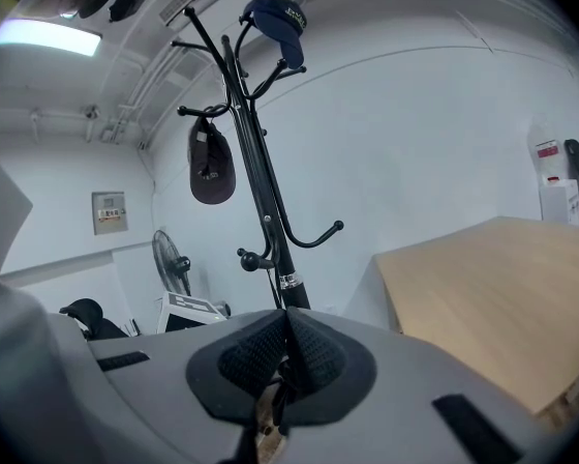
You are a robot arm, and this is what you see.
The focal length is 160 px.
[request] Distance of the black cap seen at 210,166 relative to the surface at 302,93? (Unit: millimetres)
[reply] Just about 1145 millimetres.
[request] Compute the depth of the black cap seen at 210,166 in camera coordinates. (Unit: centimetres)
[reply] It's roughly 46.1 centimetres from the lens.
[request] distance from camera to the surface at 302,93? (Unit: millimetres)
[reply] I'd say 1037 millimetres.
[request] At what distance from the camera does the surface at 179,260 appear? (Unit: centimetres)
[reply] The surface at 179,260 sits about 139.9 centimetres away.
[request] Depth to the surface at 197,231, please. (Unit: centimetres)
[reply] Estimated at 163.7 centimetres.
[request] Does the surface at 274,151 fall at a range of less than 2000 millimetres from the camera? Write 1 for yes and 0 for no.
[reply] 1
